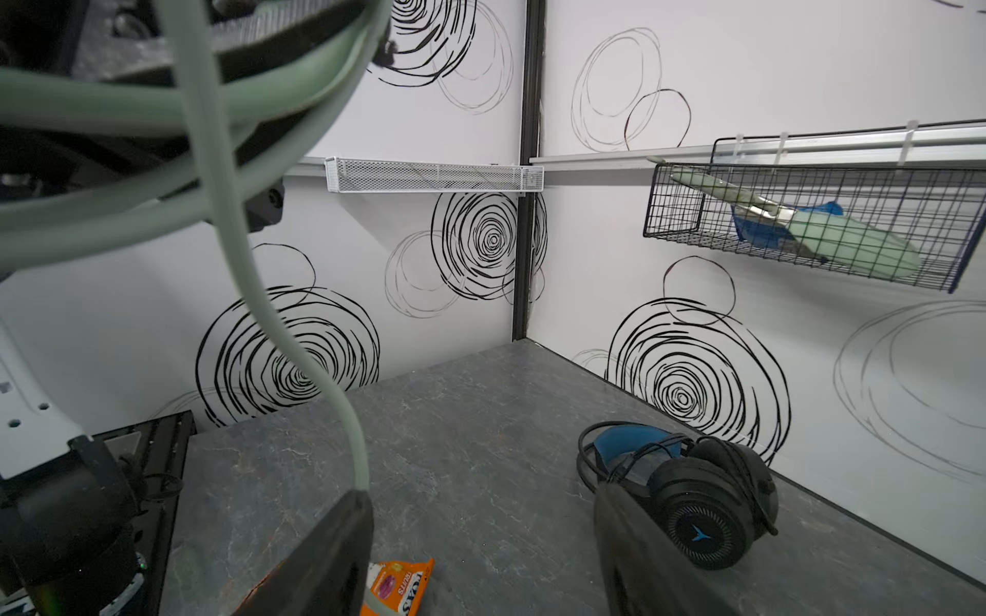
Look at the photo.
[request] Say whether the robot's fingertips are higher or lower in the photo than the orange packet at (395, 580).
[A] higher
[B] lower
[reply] A
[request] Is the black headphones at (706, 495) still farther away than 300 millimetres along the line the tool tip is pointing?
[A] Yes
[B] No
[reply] B
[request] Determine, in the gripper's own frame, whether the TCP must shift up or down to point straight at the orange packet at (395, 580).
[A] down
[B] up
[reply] A
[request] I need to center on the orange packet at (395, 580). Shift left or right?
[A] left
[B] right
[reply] A
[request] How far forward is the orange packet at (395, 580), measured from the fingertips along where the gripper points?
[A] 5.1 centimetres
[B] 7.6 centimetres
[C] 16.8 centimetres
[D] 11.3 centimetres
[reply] D
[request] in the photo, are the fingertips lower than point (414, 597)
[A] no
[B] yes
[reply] A
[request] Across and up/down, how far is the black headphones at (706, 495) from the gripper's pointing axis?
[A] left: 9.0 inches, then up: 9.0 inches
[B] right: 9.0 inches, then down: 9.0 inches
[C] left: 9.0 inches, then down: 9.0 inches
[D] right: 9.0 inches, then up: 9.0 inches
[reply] B
